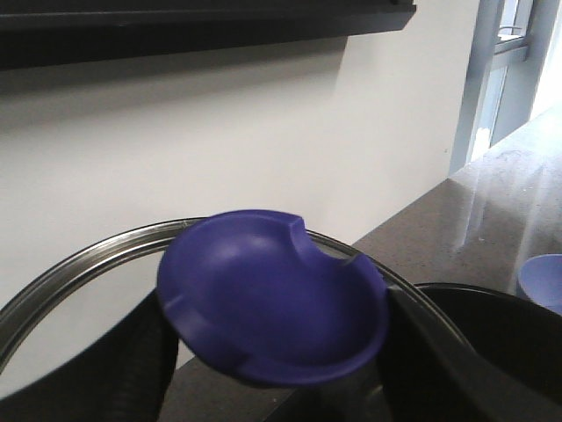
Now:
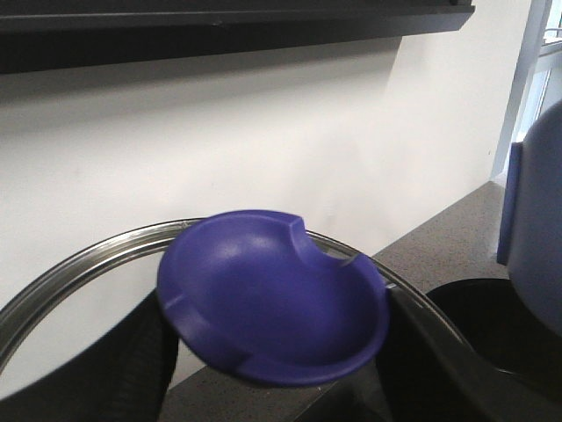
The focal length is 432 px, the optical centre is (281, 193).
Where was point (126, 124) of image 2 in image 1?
[42, 134]
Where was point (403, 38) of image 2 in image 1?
[349, 38]
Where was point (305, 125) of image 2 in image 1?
[250, 129]
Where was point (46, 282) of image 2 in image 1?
moved
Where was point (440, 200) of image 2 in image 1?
[398, 200]
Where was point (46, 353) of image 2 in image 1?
out of view
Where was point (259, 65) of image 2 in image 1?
[194, 68]
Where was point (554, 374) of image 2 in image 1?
hidden
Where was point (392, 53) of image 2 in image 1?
[338, 53]
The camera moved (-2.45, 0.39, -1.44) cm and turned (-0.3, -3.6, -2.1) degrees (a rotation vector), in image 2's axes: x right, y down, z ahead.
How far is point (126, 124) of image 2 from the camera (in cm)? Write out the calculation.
Match in image 1: (42, 134)
Lens distortion: small
With the camera's turn undone = (42, 134) rotated by (0.3, 3.6, 2.1) degrees = (78, 126)
Shift in x = 78 - 126 = -48 px
Pixels from centre = 78 - 281 = -203 px
Depth = (focal length · move right - pixels from centre · move ahead) / shift = (432 · (-2.45) - (-203) · (-1.44)) / (-48) = (-1058.4 - 292.32) / (-48) = -1350.72 / (-48) = 28.1 cm
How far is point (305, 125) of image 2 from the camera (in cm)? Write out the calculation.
Match in image 1: (250, 129)
Lens distortion: small
With the camera's turn undone = (250, 129) rotated by (0.3, 3.6, 2.1) degrees = (280, 126)
Shift in x = 280 - 305 = -25 px
Pixels from centre = 280 - 281 = -1 px
Depth = (focal length · move right - pixels from centre · move ahead) / shift = (432 · (-2.45) - (-1) · (-1.44)) / (-25) = (-1058.4 - 1.44) / (-25) = -1059.84 / (-25) = 42.4 cm
